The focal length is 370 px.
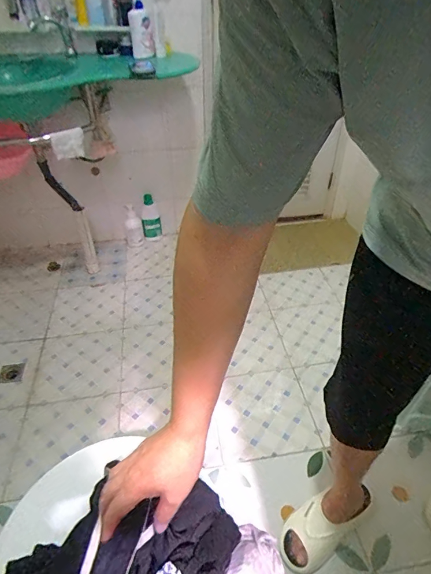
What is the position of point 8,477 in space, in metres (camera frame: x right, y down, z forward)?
(-0.569, 0.523, 1.025)

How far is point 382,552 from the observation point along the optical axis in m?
0.88

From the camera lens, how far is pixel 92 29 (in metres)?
1.28

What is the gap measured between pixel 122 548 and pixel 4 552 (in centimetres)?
21.5

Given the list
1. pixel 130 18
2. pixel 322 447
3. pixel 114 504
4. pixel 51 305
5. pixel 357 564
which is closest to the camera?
pixel 114 504

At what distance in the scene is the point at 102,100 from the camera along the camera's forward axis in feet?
4.53

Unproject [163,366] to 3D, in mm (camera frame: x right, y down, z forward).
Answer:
(-178, 274, 1286)

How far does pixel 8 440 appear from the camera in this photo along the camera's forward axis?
110.9cm

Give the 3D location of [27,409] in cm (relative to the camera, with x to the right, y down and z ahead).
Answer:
(-60.1, 39.3, 119.3)

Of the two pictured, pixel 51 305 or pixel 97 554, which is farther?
pixel 51 305

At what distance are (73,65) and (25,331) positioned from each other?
98.0cm

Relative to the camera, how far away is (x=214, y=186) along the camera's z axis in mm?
315

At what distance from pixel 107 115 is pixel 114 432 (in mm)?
1149

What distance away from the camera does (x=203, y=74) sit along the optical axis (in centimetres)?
147.0

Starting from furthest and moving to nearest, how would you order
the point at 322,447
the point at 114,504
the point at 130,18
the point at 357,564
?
the point at 130,18 > the point at 322,447 > the point at 357,564 > the point at 114,504

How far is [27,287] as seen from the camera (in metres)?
1.68

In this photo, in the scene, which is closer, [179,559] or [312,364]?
[179,559]

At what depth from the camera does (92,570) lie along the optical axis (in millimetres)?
430

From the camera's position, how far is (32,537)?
544 millimetres

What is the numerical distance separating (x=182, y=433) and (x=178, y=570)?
0.573ft

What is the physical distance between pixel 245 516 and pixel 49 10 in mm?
1630

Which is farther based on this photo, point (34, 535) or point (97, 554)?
point (34, 535)
